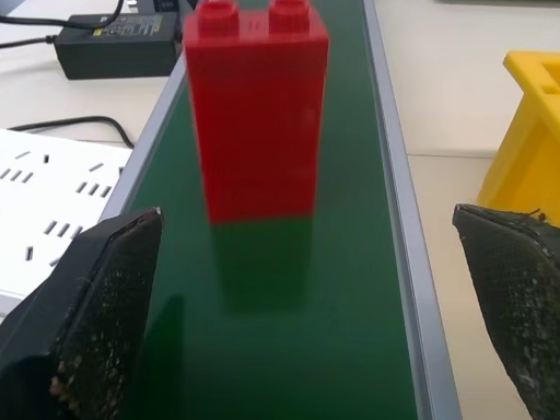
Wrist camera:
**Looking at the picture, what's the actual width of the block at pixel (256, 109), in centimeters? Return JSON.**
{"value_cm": 3.0}

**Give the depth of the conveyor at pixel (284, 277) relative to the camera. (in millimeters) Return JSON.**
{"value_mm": 111}

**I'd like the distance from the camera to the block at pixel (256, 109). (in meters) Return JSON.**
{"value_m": 0.100}

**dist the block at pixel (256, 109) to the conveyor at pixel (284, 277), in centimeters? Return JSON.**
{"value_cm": 4.3}

